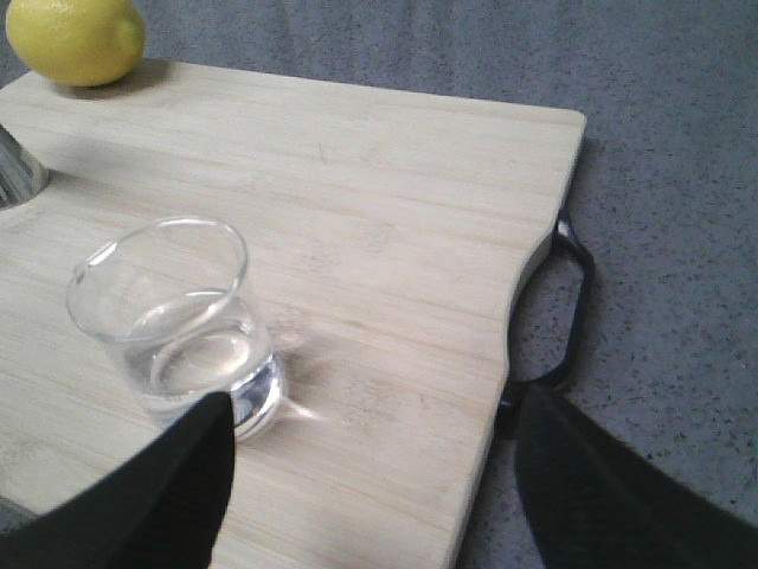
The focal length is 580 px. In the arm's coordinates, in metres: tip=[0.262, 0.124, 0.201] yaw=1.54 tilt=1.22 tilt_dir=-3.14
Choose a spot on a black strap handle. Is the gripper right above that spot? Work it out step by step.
Black strap handle: at (564, 237)
Spot straight below the gripper: (412, 559)
Offset right in the image ≈ 0.074 m
Offset up in the image ≈ 0.130 m
Image right, in the arm's axes = (cos(yaw), sin(yaw)) = (cos(1.54), sin(1.54)) = (0.031, 1.000)
Image up, in the arm's axes = (-sin(yaw), cos(yaw)) = (-1.000, 0.031)
Move = offset right × image right + offset up × image up = 0.074 × (0.031, 1.000) + 0.130 × (-1.000, 0.031) = (-0.128, 0.078) m
Target = tip + move = (0.262, 0.124) + (-0.128, 0.078) = (0.134, 0.202) m
Length of the move = √((-0.128)² + 0.078²) = 0.150 m
Lined up (within 0.02 m)? 0.150 ≥ 0.02, so no
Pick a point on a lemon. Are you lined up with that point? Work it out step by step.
Lemon: at (77, 42)
Spot straight below the gripper: (412, 559)
Offset right in the image ≈ -0.174 m
Offset up in the image ≈ 0.282 m
Image right, in the arm's axes = (cos(yaw), sin(yaw)) = (cos(1.54), sin(1.54)) = (0.031, 1.000)
Image up, in the arm's axes = (-sin(yaw), cos(yaw)) = (-1.000, 0.031)
Move = offset right × image right + offset up × image up = -0.174 × (0.031, 1.000) + 0.282 × (-1.000, 0.031) = (-0.287, -0.165) m
Target = tip + move = (0.262, 0.124) + (-0.287, -0.165) = (-0.025, -0.041) m
Length of the move = √((-0.287)² + (-0.165)²) = 0.331 m
Lined up (within 0.02 m)? 0.331 ≥ 0.02, so no
